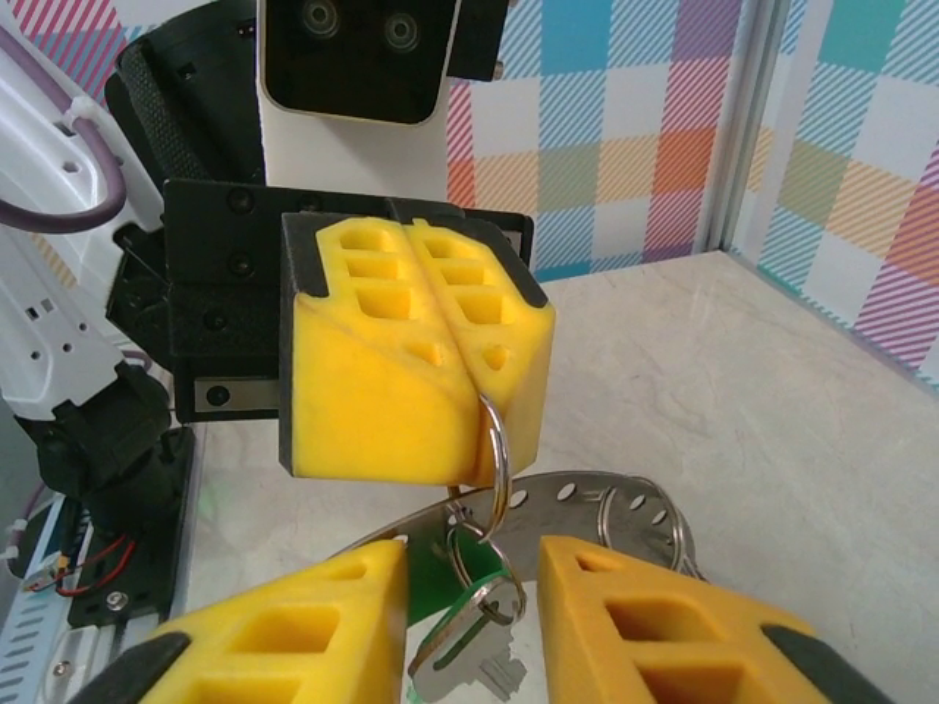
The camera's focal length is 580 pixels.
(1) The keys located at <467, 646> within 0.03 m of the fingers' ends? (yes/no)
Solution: yes
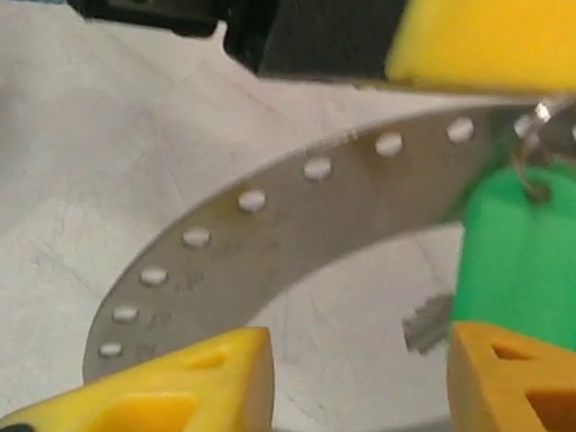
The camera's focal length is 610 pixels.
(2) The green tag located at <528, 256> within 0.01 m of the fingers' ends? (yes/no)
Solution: no
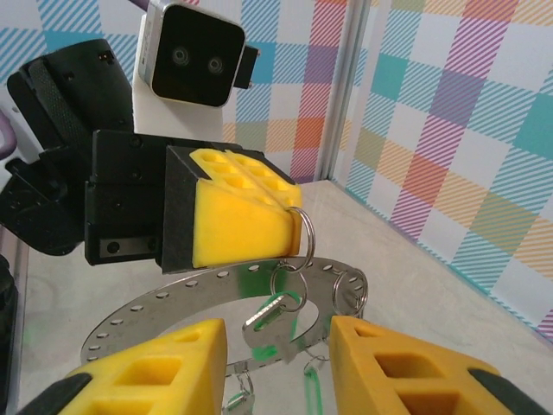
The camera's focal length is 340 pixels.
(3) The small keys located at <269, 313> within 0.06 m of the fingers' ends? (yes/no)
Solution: yes
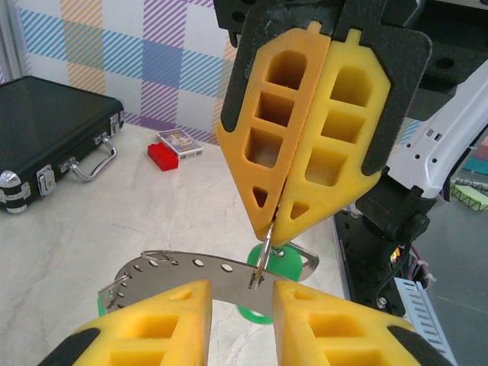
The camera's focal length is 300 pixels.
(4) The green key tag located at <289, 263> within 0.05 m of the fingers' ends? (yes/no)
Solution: yes
